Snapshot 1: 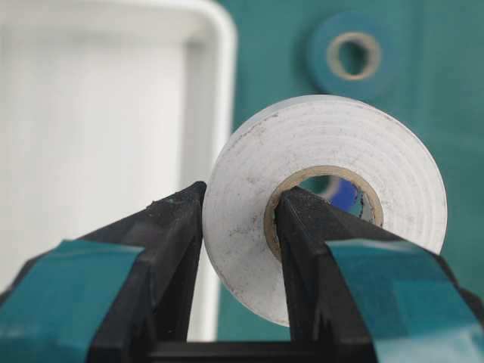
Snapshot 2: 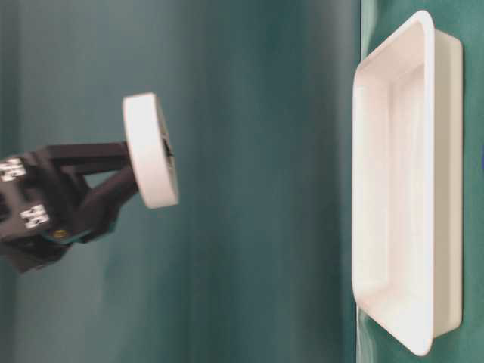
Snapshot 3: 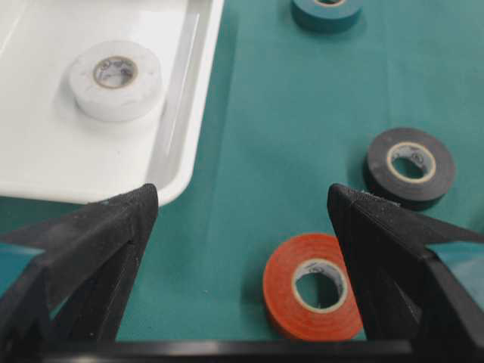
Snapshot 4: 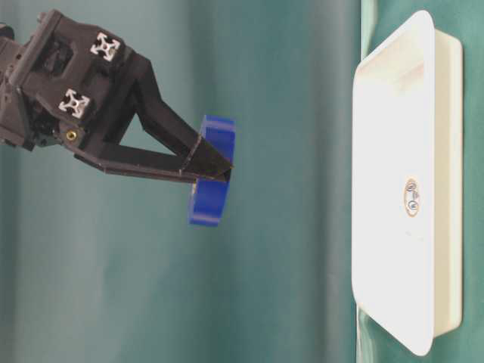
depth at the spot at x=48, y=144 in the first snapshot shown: 41.0cm
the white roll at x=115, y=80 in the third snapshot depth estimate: 41.9cm
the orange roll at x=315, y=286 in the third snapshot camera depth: 33.1cm
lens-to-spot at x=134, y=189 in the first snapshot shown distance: 41.1cm
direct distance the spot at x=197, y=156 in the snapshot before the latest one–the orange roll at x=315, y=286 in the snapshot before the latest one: 13.7cm
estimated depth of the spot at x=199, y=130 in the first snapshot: 40.8cm
